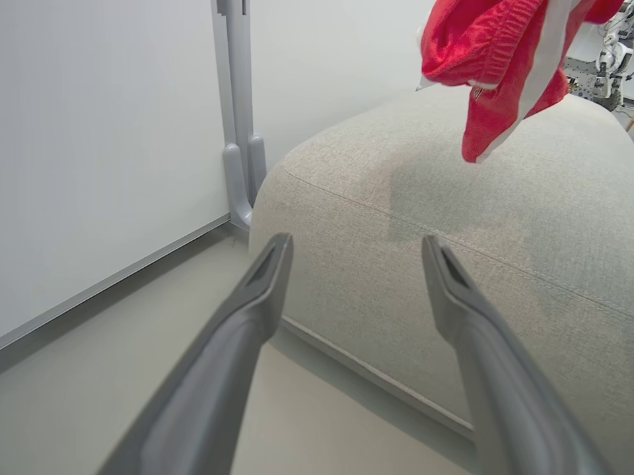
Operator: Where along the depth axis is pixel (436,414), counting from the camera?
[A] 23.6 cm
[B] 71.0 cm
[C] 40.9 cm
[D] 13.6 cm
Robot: C
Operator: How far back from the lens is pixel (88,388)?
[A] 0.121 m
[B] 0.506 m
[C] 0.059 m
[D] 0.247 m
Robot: B
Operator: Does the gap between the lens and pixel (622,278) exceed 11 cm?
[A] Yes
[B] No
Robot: A
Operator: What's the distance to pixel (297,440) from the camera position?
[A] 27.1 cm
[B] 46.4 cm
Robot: B
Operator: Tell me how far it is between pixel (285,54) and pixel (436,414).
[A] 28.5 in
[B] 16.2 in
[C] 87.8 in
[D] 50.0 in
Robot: A
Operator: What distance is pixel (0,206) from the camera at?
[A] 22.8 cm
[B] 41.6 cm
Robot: B
